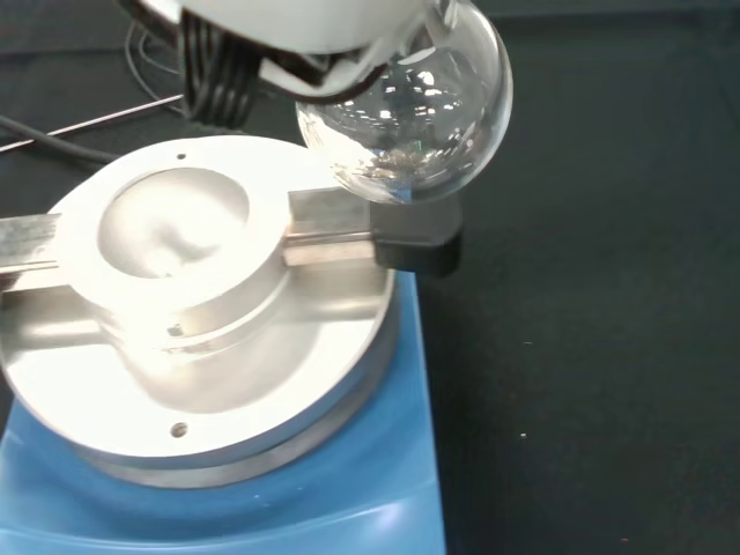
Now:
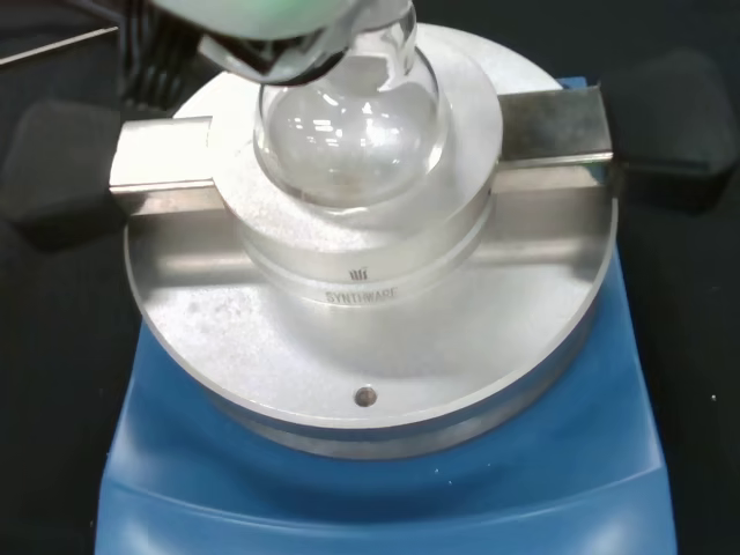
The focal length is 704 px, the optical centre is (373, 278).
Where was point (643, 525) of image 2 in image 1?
[415, 527]
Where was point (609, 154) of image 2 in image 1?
[368, 233]
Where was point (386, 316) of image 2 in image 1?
[205, 365]
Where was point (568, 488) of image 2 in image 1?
[359, 501]
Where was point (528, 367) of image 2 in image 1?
[312, 399]
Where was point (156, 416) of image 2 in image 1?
[23, 463]
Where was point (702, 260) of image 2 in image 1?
[517, 318]
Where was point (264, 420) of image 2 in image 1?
[100, 455]
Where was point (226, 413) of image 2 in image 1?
[79, 456]
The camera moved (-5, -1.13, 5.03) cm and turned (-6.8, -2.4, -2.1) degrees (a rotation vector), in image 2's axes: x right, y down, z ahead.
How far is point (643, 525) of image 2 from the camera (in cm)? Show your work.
Same point in image 1: (415, 527)
Lens distortion: small
Corrected for the turn = (415, 527) rotated by (6.8, 2.4, 2.1) degrees = (435, 439)
Parallax in x = 435 - 643 = -208 px
Pixels from centre = 435 - 373 = 62 px
Depth = (focal length * move right - pixels from centre * move ahead) / parallax = (704 * (-5) - 62 * 5.03) / (-208) = (-3520 - 311.86) / (-208) = -3831.86 / (-208) = 18.4 cm
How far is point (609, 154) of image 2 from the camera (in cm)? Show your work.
Same point in image 1: (368, 233)
Lens distortion: small
Corrected for the turn = (368, 233) rotated by (6.8, 2.4, 2.1) degrees = (401, 148)
Parallax in x = 401 - 609 = -208 px
Pixels from centre = 401 - 373 = 28 px
Depth = (focal length * move right - pixels from centre * move ahead) / parallax = (704 * (-5) - 28 * 5.03) / (-208) = (-3520 - 140.84) / (-208) = -3660.84 / (-208) = 17.6 cm
